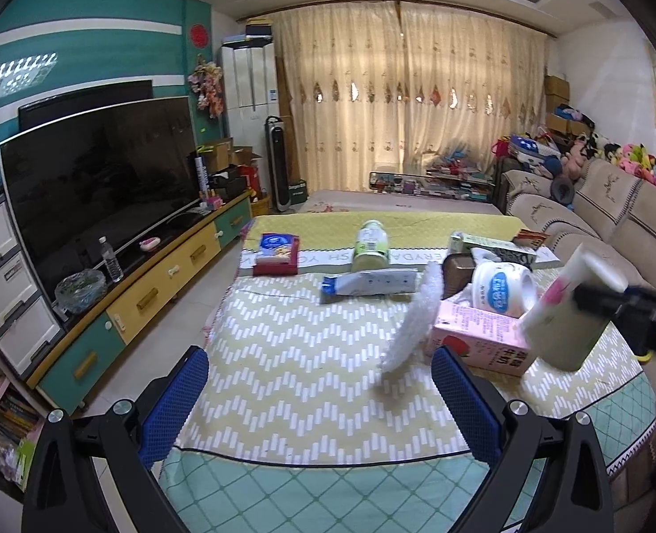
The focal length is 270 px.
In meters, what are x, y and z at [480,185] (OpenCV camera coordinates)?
(1.555, -0.825, 2.375)

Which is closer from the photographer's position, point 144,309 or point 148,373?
point 148,373

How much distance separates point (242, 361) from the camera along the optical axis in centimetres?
26.9

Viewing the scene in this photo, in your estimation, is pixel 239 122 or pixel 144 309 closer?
pixel 144 309

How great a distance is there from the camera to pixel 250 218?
2235 millimetres

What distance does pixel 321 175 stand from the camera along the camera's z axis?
296.6 centimetres

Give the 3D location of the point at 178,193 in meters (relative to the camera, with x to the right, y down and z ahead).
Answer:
(-1.075, -0.541, 1.719)

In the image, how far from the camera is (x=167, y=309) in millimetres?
1435

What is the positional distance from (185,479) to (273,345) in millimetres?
176

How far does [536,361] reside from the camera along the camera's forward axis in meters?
0.239

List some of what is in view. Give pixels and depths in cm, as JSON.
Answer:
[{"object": "worktop", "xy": [301, 381], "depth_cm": 25.1}]

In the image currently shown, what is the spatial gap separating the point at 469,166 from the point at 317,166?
5.551 ft

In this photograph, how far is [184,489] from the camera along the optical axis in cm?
14.5

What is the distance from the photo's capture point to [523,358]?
0.695ft

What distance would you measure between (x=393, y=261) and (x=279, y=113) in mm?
2638

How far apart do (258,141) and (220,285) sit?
1.515 m

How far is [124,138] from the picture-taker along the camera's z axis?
3.779 ft

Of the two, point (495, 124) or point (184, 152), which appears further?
point (495, 124)
